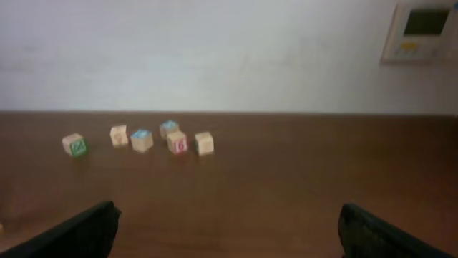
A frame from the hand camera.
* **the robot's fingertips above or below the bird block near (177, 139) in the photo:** below
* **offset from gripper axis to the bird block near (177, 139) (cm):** 9.8 left, 13.5 down
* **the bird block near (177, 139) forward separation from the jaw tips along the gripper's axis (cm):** 32.7
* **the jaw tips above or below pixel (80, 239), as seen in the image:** above
